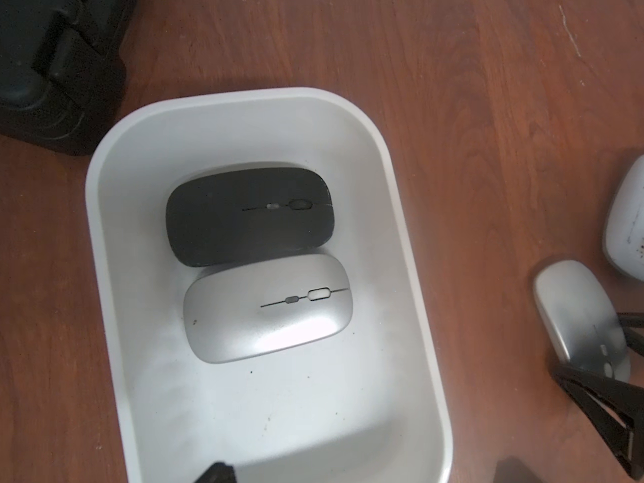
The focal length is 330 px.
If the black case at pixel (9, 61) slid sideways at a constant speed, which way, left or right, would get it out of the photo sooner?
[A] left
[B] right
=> A
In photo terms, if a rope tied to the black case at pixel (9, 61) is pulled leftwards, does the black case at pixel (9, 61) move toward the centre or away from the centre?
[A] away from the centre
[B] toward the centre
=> A
